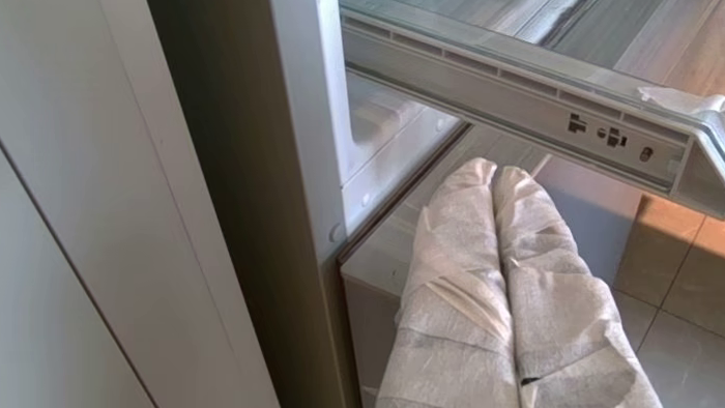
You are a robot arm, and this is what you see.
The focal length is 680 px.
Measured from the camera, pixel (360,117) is 388 millimeters away.
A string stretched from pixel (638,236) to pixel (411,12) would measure 1238 millimeters.
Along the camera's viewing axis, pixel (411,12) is 367 millimeters out.
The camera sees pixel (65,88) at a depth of 238 millimeters.
